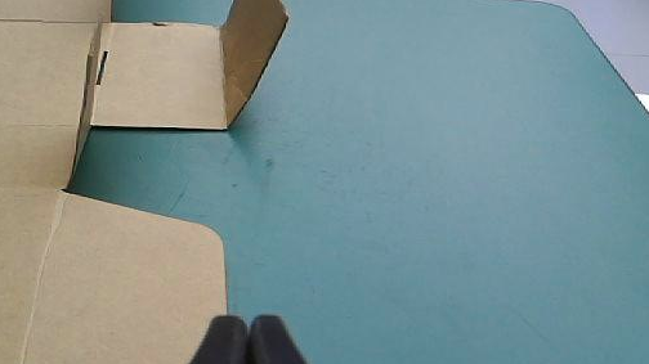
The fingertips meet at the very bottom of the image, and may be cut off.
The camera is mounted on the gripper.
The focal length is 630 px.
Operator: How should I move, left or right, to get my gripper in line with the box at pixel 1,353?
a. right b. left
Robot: b
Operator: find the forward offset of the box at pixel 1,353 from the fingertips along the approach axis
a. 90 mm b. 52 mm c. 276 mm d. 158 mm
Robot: d
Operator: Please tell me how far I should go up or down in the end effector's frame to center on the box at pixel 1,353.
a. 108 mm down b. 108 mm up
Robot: a
